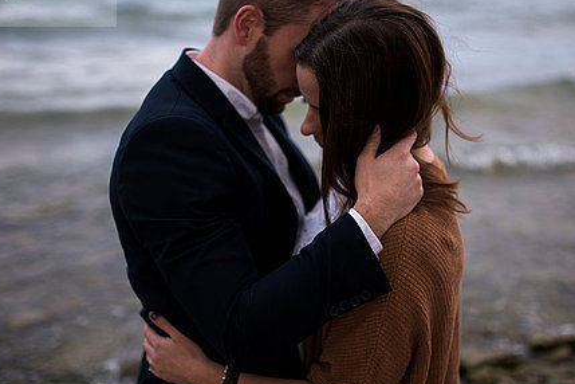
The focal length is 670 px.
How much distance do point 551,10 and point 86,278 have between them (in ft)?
53.5

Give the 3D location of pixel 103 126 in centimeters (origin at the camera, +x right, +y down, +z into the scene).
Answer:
(-262, -93, 967)

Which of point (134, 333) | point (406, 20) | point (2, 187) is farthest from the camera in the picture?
point (2, 187)

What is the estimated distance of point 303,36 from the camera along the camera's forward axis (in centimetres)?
203

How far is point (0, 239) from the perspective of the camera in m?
6.13

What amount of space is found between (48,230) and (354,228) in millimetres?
5311

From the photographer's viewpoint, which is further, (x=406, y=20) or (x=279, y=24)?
(x=279, y=24)

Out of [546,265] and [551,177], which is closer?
[546,265]

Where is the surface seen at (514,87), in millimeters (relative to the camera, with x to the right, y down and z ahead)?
(3876, -1778, 11277)

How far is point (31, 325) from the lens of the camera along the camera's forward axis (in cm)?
485

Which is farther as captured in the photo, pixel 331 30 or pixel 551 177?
pixel 551 177

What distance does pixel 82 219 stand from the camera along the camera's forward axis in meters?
6.54

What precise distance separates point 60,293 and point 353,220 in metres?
4.21

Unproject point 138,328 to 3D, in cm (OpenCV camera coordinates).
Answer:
(-105, 96, 478)

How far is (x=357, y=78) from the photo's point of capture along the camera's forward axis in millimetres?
1591

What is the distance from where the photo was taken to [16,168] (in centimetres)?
791

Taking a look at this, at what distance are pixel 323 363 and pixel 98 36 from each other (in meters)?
14.0

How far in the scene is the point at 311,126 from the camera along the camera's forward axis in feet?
5.91

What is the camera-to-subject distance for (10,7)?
16606mm

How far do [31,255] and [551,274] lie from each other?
14.3 feet

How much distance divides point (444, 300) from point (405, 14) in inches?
27.7

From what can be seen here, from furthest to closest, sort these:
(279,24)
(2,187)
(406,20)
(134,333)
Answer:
(2,187)
(134,333)
(279,24)
(406,20)

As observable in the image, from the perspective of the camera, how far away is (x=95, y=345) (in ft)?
15.1
